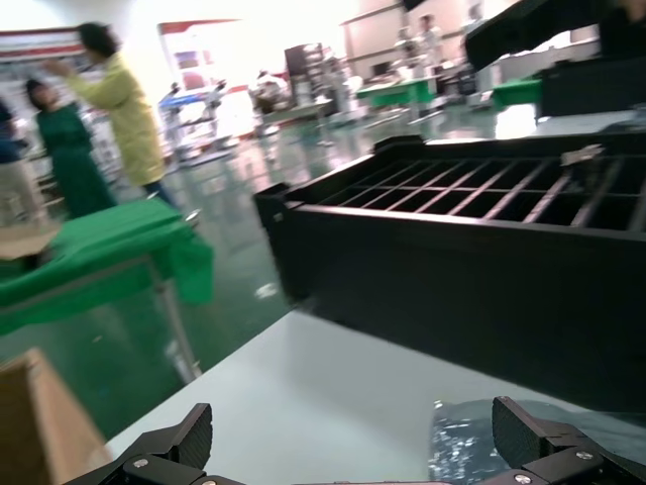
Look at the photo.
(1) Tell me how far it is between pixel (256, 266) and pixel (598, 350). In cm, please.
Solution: Close to 229.2cm.
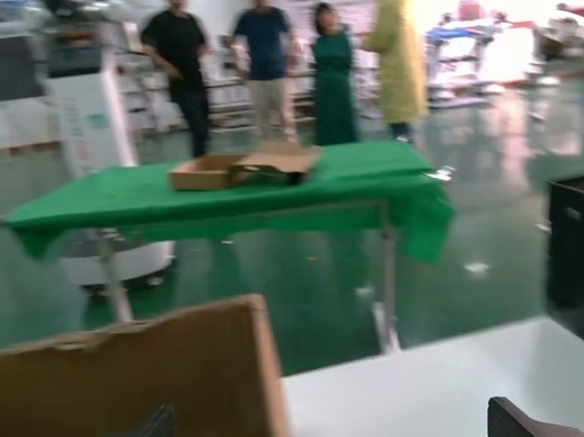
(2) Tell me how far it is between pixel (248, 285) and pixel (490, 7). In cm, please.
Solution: Close to 584.3cm.
